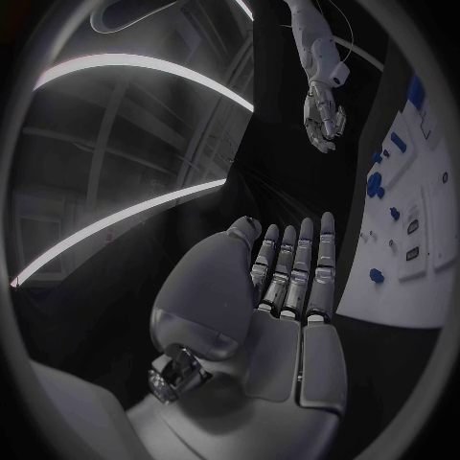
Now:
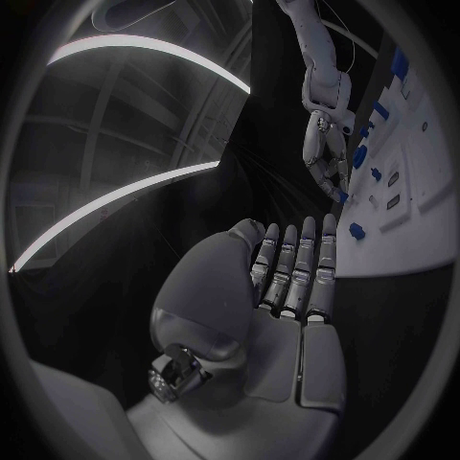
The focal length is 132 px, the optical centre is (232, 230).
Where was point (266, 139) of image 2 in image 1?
[272, 157]
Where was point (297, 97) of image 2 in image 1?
[301, 112]
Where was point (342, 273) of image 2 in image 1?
[360, 315]
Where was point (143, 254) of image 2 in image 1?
[150, 280]
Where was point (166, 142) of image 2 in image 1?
[171, 161]
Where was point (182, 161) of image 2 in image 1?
[188, 180]
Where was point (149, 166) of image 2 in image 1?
[154, 185]
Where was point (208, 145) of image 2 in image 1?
[213, 163]
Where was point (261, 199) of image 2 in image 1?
[268, 219]
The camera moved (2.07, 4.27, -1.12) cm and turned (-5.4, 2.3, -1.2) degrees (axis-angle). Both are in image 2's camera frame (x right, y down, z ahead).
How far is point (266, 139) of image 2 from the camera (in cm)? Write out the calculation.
In image 1: (272, 157)
Lens distortion: too large to triangulate
Estimated depth ≈ 121.1 cm
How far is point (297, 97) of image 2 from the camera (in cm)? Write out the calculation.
In image 1: (301, 112)
Lens distortion: too large to triangulate
Estimated depth ≈ 97.4 cm
